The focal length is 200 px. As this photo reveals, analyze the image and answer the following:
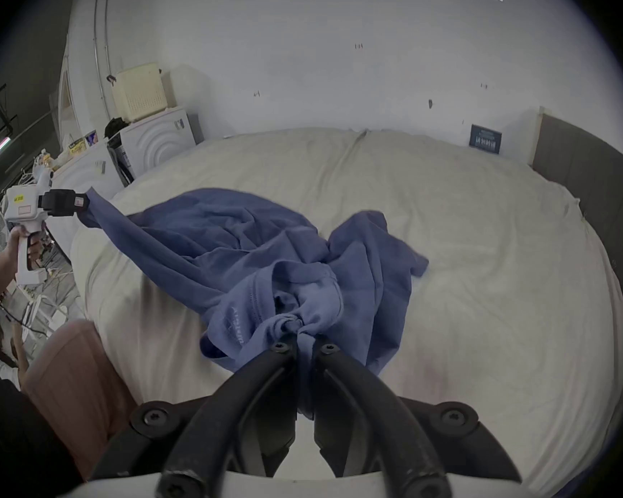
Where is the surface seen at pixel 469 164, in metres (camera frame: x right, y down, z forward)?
(0.507, -0.266, 0.494)

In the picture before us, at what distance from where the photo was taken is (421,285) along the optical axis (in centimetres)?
22.5

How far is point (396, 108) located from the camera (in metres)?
0.797

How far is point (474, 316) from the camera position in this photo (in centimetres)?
18.2

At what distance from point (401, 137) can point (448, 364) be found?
86.2cm

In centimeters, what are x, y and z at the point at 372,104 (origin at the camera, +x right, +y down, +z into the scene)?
(31.2, -71.9, 83.3)

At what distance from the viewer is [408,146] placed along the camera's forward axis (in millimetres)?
625

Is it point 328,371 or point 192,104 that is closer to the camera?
point 328,371

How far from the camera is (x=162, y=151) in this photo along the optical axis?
3.437 ft

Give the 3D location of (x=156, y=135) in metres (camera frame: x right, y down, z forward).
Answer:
(-1.029, -0.759, 0.968)

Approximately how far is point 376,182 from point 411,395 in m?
0.396

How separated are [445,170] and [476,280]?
0.384 metres

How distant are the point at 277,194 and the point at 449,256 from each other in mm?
344

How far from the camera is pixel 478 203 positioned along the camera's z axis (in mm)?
332

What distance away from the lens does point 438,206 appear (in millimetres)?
333

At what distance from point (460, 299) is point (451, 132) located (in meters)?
0.978

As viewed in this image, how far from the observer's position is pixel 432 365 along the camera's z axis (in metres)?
0.158

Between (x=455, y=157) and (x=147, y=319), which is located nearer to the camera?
(x=147, y=319)

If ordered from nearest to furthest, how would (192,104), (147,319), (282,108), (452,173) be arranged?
(147,319) → (452,173) → (282,108) → (192,104)

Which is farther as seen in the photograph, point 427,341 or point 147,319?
point 147,319

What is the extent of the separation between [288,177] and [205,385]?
454 millimetres

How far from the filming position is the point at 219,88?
103.4cm

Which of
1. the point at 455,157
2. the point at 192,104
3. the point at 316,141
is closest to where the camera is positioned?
the point at 455,157
